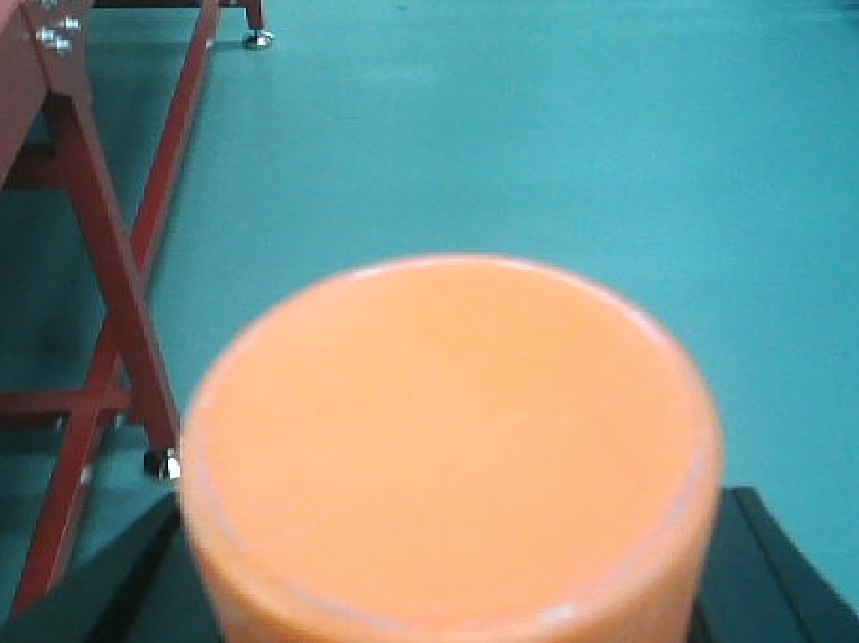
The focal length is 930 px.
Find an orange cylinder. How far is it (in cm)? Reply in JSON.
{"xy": [451, 437], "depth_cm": 9.2}
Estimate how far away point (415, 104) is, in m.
2.17
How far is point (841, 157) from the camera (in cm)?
202.6
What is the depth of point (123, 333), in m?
1.25
